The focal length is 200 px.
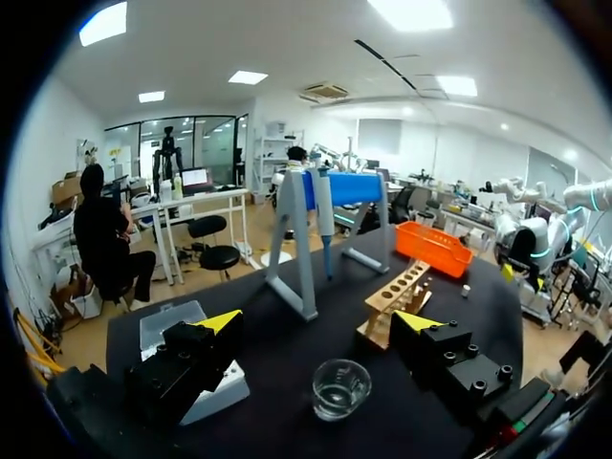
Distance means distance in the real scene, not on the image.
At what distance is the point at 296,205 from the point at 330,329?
0.239m

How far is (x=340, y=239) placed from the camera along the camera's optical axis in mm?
2696

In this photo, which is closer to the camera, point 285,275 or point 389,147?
point 285,275

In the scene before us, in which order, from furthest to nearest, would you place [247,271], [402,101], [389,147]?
[389,147], [402,101], [247,271]

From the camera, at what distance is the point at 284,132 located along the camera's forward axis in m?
4.410

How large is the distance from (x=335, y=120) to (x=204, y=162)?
401.6 cm

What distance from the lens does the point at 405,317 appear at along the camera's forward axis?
0.294ft

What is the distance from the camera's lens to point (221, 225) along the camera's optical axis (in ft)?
4.777

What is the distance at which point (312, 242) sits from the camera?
258.4 centimetres

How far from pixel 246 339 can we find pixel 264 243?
222.8 centimetres

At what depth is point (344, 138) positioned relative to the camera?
19.135ft

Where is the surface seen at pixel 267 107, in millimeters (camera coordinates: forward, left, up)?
(4093, 1176, 3216)

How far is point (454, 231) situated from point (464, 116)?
2.635 metres

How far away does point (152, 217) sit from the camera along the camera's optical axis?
8.693 feet

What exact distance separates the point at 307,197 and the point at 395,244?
1.763 feet

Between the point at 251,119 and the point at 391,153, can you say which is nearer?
the point at 251,119

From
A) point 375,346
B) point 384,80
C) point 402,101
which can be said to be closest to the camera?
point 375,346

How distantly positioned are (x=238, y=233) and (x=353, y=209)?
1703mm

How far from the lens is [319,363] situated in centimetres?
28.8

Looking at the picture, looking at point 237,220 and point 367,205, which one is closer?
point 367,205

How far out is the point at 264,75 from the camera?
2.583 meters

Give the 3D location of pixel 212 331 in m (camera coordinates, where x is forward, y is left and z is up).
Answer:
(0.076, 0.046, -0.041)

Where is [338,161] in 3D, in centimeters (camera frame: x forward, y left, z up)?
(289.0, -33.8, 118.0)
